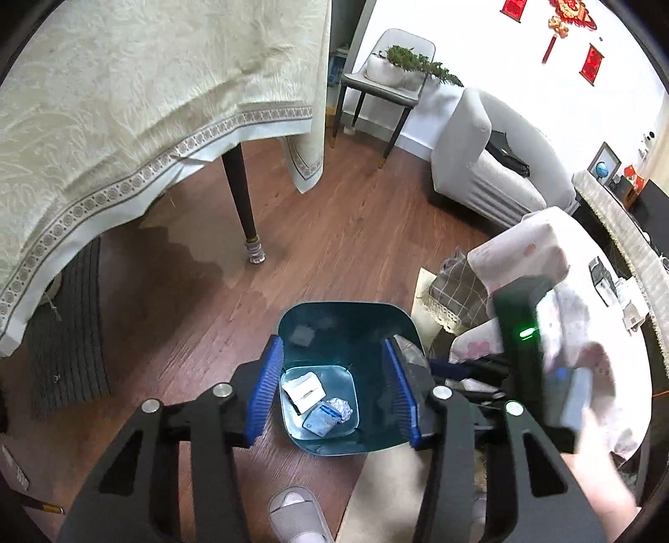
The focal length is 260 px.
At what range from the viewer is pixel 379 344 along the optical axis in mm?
481

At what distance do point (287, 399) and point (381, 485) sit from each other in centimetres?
31.3

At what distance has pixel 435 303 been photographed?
53.8cm

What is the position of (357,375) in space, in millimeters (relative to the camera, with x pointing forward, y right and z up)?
(579, 59, -236)

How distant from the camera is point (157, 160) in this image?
0.190 metres

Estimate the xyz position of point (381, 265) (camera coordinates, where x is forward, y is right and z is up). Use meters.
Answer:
(0.858, 0.164, 0.040)

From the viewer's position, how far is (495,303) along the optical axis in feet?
0.397

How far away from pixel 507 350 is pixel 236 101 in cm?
37.4

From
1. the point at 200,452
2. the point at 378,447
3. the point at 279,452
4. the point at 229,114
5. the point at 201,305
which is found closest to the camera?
the point at 200,452

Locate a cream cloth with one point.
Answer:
(125, 104)

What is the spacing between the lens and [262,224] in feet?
2.747

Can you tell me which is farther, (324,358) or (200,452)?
(324,358)

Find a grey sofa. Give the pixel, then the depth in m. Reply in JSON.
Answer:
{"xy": [481, 158], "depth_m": 0.907}

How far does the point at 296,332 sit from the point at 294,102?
37.5cm

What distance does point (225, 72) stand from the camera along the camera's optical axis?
0.202 m

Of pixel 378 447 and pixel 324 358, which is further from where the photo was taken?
pixel 324 358

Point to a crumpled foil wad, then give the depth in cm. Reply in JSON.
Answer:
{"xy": [342, 408], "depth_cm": 52.3}

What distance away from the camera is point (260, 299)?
2.214ft

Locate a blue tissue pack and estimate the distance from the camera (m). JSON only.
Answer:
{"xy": [321, 420], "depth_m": 0.503}

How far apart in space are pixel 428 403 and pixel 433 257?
0.958m

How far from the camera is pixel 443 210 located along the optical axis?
47.17 inches

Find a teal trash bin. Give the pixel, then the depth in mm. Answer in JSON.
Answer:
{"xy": [368, 318], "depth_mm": 437}
